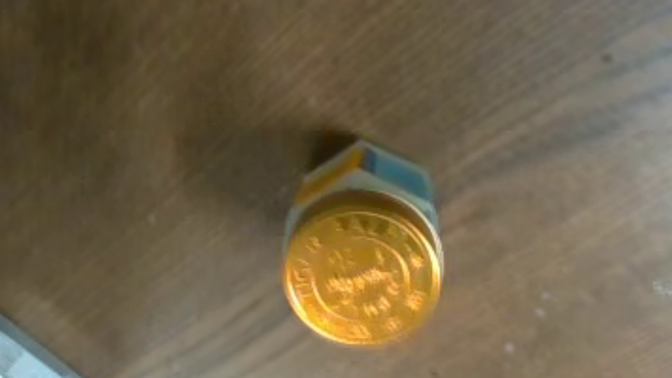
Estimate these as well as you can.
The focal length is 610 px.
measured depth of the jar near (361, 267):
6 inches.
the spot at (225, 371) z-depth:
9 inches.
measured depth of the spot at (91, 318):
9 inches.
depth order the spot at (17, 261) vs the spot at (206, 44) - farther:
The spot at (17, 261).
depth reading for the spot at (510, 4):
7 inches.
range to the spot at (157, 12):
7 inches.
